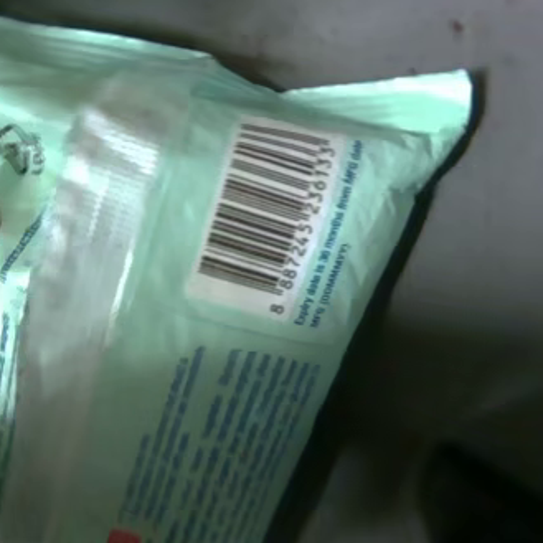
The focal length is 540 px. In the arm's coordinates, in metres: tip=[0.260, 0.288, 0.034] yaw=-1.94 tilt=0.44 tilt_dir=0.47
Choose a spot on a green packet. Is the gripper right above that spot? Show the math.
Green packet: at (193, 197)
Going straight down, the gripper lands at: (187, 469)
Error right in the picture ~ 0.004 m
Error up in the picture ~ 0.048 m
Picture right, in the arm's axes = (cos(yaw), sin(yaw)) = (cos(-1.94), sin(-1.94)) = (-0.361, -0.933)
Picture up, in the arm's axes = (-sin(yaw), cos(yaw)) = (0.933, -0.361)
Move = error right * picture right + error up * picture up = 0.004 * (-0.361, -0.933) + 0.048 * (0.933, -0.361) = (0.043, -0.021) m
New position = tip + move = (0.260, 0.288) + (0.043, -0.021) = (0.303, 0.267) m
Distance to move = sqrt(0.043**2 + (-0.021)**2) = 0.048 m
Lined up (within 0.02 m)? 0.048 >= 0.02, so no
